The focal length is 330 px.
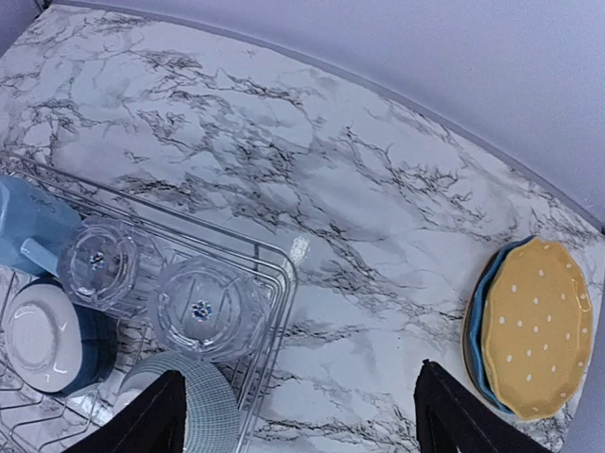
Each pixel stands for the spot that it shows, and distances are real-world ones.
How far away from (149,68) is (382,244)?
0.37 m

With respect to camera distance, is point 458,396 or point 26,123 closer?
point 458,396

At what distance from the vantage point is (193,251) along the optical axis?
313 millimetres

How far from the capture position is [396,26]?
304 mm

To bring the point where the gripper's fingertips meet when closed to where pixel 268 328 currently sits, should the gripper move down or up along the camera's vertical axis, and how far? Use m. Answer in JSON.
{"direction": "down", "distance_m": 0.047}

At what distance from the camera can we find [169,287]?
0.628ft

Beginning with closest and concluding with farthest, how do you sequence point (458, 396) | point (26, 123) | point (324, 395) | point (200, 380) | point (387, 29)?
point (458, 396)
point (200, 380)
point (324, 395)
point (387, 29)
point (26, 123)

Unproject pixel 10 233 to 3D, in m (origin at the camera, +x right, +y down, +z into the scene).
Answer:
(-0.212, 0.007, 0.179)

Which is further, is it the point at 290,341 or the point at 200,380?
the point at 290,341

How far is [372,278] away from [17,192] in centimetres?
32.9

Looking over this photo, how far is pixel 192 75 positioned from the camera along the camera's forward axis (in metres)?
0.37

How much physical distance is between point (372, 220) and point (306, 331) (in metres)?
0.13

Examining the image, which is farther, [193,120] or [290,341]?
[193,120]

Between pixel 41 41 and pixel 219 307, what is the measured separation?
584mm

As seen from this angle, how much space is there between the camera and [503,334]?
0.26 m

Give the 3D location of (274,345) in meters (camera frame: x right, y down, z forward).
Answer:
(-0.019, 0.115, 0.293)

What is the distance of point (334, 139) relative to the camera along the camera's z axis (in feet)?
1.18

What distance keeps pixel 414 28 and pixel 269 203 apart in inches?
9.89

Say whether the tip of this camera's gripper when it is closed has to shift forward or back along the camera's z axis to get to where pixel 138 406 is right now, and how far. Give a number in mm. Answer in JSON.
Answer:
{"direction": "back", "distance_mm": 24}

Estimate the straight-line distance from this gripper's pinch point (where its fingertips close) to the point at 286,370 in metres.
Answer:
0.21

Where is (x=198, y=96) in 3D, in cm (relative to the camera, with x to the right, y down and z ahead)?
(-11.8, -15.5, 36.4)

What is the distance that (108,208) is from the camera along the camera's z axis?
317 mm

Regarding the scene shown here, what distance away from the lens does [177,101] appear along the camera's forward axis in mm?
361

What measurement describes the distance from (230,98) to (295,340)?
281 mm

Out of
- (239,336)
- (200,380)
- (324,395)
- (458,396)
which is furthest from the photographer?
(324,395)

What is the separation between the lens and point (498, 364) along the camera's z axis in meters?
0.24

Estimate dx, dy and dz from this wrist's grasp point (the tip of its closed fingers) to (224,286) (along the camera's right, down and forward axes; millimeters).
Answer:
(-44, -14, 100)
